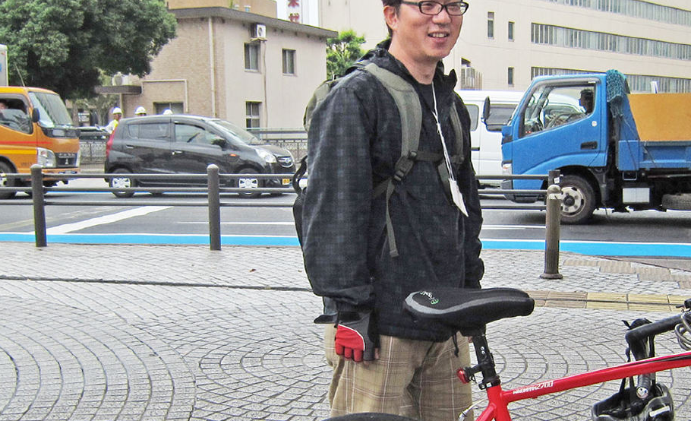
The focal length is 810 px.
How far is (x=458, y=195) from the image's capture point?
2.43 meters

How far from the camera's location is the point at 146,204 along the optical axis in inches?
387

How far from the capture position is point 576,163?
12.0 metres

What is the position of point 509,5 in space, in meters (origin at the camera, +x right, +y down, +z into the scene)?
(11.51, -14.35, 56.09)

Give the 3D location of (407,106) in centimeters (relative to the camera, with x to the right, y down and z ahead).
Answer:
(18, -30, 232)

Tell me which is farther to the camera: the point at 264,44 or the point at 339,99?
the point at 264,44

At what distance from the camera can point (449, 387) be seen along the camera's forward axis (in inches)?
98.6

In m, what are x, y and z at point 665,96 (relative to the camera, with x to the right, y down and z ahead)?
(4.63, -1.64, 11.45)

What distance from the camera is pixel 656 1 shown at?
70.1 meters

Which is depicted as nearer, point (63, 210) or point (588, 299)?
point (588, 299)

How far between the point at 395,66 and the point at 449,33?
7.1 inches

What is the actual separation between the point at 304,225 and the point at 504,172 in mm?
12026

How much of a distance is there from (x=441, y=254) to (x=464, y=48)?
166 ft

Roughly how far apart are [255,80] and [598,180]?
25.2m

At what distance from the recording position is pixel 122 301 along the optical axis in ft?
23.0

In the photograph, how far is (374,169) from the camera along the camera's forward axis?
7.60 ft

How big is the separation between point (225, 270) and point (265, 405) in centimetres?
419

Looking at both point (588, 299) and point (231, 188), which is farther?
point (231, 188)

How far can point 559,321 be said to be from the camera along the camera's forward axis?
602cm

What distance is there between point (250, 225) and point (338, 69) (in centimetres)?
3350

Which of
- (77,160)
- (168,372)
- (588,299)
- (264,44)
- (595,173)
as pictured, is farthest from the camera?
(264,44)

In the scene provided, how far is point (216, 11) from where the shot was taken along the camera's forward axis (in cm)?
3266

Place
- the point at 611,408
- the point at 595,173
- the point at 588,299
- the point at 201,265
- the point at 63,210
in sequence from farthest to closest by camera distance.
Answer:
the point at 63,210 → the point at 595,173 → the point at 201,265 → the point at 588,299 → the point at 611,408
